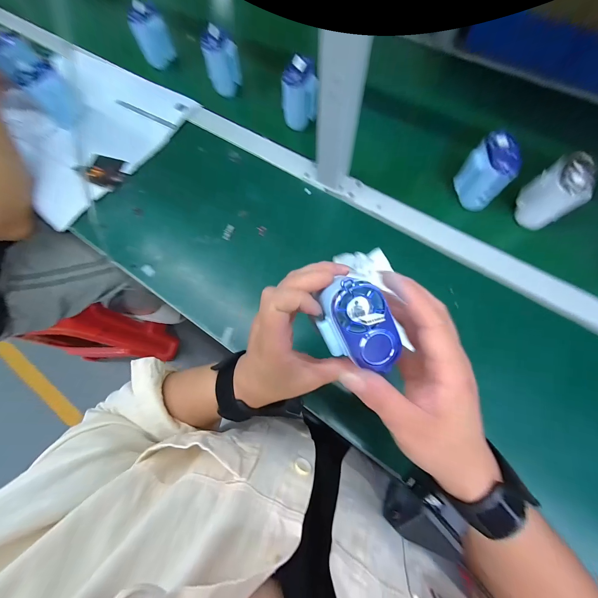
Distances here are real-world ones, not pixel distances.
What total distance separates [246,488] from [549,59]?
83.6cm

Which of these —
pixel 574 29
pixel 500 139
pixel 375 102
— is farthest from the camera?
pixel 375 102

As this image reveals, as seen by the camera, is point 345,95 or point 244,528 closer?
point 244,528

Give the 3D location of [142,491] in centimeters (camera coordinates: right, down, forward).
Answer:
(-11.3, 13.9, 18.1)

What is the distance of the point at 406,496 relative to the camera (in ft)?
0.61

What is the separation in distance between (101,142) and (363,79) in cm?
52.6

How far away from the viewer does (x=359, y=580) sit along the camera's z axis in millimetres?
163

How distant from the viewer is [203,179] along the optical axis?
48.0cm

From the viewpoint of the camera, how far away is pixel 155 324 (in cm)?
99.5

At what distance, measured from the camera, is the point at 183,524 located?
0.536ft

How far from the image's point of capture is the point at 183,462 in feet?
0.69

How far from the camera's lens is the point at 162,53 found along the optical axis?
0.53 meters

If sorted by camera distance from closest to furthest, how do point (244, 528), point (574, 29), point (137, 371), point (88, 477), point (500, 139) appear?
point (244, 528), point (88, 477), point (137, 371), point (500, 139), point (574, 29)

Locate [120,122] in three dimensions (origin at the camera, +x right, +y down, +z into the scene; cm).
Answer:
(-37.8, -37.5, 53.3)

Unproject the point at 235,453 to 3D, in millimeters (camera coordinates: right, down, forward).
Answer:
(-52, 127, 206)

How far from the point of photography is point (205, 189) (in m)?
0.48

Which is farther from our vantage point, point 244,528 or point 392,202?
point 392,202

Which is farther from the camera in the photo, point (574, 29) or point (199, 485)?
point (574, 29)

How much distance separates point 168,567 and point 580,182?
1.834 ft

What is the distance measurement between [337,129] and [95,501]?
0.43m

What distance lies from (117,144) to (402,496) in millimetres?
742

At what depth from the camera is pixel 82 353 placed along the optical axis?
3.541 feet

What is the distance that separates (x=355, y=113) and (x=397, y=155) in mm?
435
